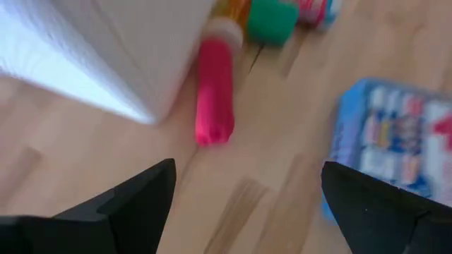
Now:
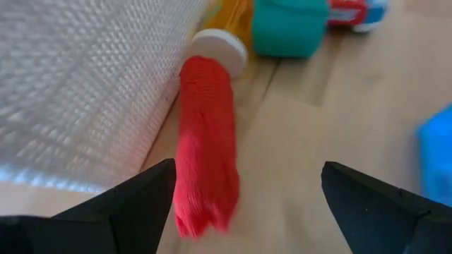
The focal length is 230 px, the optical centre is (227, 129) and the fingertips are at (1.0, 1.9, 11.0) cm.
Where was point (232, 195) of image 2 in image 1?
[231, 123]
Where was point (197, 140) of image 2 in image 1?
[211, 89]
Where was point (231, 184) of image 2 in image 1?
[231, 116]
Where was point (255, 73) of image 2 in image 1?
[246, 53]
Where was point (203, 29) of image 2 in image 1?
[214, 20]
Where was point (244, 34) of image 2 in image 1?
[241, 25]
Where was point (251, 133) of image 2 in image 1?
[242, 92]
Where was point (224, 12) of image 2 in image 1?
[229, 8]
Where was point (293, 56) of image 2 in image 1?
[271, 42]
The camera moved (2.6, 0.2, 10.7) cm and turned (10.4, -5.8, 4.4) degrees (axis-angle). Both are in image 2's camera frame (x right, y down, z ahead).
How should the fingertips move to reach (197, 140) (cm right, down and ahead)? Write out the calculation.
Match in image 1: (211, 89)
Lens distortion: small
Without the rotation = (211, 89) rotated by (-10.4, 5.8, -4.4) degrees = (233, 132)
Disparity in x = 233 - 197 = 36 px
Pixels from centre = 233 - 227 = 6 px
Depth = (focal length * move right - pixels from centre * move ahead) / disparity = (230 * 2.6 - 6 * 10.7) / 36 = (598 - 64.2) / 36 = 533.8 / 36 = 14.8 cm
Right of the camera = (x - centre x) * depth / focal length = (197 - 227) * 14.8 / 230 = -1.9 cm
Down from the camera = (y - centre y) * depth / focal length = (140 - 129) * 14.8 / 230 = 0.7 cm
Offset = (right, down, depth) - fingertips = (-1.9, 0.7, 14.8) - (1.0, 1.9, 11.0) = (-2.9, -1.2, 3.8) cm
Would closing now pinch that exact spot? no
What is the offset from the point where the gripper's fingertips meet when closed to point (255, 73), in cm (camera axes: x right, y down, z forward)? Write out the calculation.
Match in image 1: (246, 53)
Lens distortion: small
Without the rotation = (246, 53) rotated by (-10.4, 5.8, -4.4) degrees = (264, 94)
Disparity in y = 94 - 73 = 21 px
Pixels from centre = 94 - 129 = -35 px
Depth = (focal length * move down - pixels from centre * move ahead) / disparity = (230 * 0.2 - (-35) * 10.7) / 21 = (46 - (-374.5)) / 21 = 420.5 / 21 = 20.0 cm
Right of the camera = (x - centre x) * depth / focal length = (255 - 227) * 20.0 / 230 = 2.4 cm
Down from the camera = (y - centre y) * depth / focal length = (73 - 129) * 20.0 / 230 = -4.9 cm
Offset = (right, down, depth) - fingertips = (2.4, -4.9, 20.0) - (1.0, 1.9, 11.0) = (1.4, -6.8, 9.0) cm
Would closing now pinch that exact spot? no
